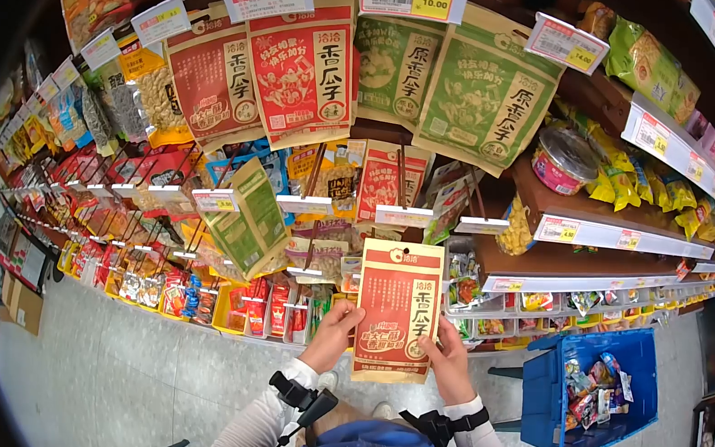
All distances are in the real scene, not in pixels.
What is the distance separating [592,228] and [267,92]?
0.52 m

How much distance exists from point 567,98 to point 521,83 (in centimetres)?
21.8

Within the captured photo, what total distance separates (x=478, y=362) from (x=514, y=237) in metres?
1.01

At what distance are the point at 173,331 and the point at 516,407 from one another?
6.251 ft

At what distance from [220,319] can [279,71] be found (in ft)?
3.80

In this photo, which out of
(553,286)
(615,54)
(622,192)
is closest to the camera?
(615,54)

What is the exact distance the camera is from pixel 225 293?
1.18 meters

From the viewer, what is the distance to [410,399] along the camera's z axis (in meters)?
1.11

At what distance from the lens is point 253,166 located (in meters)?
0.48

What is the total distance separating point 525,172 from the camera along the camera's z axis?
37.4cm

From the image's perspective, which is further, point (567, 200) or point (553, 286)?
point (553, 286)

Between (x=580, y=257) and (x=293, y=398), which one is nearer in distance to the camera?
(x=293, y=398)

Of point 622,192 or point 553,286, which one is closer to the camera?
point 622,192

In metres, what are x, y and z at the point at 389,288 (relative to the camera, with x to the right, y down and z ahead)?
(0.048, 0.100, 0.414)

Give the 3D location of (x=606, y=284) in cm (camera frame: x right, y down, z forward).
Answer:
(62.8, 15.2, 48.0)

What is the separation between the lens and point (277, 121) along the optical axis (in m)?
0.36

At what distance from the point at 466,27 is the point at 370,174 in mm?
353

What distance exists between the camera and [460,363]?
0.36 meters

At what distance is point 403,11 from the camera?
0.567ft

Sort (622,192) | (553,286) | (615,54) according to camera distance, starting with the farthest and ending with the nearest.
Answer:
(553,286) > (622,192) > (615,54)

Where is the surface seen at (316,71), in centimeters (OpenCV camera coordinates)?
(-5.7, -19.2, 31.4)

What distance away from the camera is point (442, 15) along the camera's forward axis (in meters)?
0.17

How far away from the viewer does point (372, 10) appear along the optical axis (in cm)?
17.5
